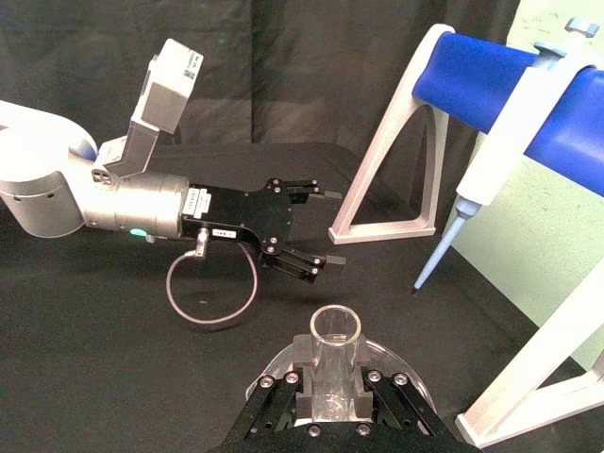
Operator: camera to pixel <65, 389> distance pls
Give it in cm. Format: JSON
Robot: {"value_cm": 30.0}
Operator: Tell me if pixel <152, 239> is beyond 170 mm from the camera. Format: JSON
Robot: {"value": true}
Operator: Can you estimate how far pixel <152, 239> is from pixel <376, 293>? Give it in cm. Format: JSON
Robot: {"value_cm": 25.9}
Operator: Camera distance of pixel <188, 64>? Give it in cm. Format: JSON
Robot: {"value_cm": 22.4}
